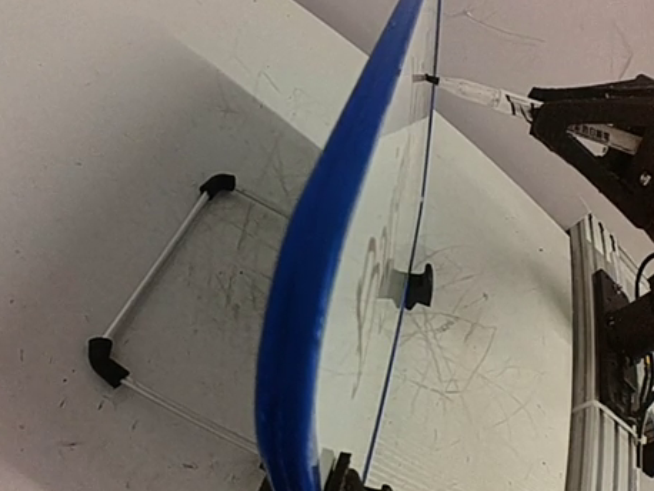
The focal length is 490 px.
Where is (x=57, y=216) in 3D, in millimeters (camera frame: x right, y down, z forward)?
(-146, -16, 237)

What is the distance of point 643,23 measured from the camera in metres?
0.428

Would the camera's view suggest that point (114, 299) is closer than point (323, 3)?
Yes

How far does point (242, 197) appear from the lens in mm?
318

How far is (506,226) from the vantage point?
1.622 feet

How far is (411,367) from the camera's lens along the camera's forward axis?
31.6 centimetres

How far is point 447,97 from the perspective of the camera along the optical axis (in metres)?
0.554

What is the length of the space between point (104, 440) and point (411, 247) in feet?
0.866

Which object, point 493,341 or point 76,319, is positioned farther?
point 493,341

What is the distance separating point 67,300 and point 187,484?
0.351 feet

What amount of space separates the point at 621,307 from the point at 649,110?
35.5 centimetres

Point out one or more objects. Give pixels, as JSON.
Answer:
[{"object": "marker", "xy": [484, 93]}]

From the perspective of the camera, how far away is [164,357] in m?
0.232

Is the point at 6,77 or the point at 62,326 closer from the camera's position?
the point at 62,326

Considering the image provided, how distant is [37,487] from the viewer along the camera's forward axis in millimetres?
164

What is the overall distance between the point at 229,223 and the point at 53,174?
113mm

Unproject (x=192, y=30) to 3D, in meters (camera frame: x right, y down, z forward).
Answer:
(-0.119, -0.191, 0.393)

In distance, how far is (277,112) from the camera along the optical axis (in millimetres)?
390
